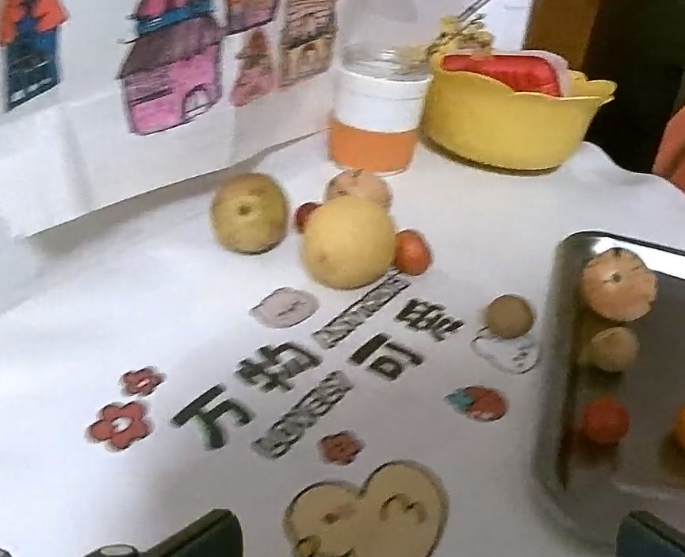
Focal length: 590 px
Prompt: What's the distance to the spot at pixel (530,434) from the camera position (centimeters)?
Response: 27.5 centimeters

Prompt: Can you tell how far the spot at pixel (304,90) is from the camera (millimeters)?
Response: 485 millimeters

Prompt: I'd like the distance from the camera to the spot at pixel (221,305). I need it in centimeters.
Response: 34.7 centimeters

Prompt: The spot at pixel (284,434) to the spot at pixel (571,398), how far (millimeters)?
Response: 155 millimeters

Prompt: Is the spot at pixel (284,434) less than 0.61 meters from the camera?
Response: yes

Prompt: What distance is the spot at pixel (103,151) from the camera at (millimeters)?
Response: 345 millimeters

